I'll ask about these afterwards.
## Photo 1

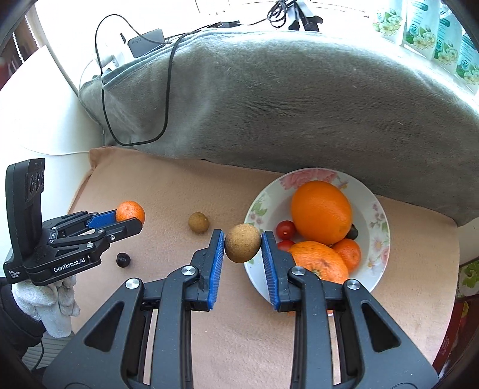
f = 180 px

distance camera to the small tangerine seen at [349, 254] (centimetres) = 15.6
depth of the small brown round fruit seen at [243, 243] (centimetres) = 10.9
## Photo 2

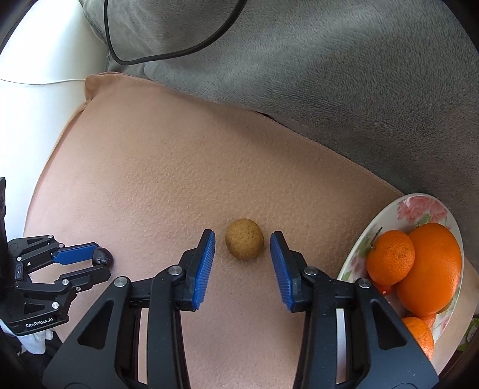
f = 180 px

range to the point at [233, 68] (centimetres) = 11.7
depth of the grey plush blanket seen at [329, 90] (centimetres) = 7.5
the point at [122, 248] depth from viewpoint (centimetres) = 14.7
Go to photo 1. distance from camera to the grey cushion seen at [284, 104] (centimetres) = 14.4
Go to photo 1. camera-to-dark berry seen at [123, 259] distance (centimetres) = 22.8
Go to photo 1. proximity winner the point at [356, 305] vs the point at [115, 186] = point at [356, 305]
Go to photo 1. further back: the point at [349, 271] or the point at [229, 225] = point at [229, 225]
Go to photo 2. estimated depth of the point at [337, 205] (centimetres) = 13.3
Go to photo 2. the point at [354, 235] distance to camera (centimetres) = 12.4
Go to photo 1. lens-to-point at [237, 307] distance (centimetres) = 18.5
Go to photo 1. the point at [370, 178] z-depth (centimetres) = 18.7
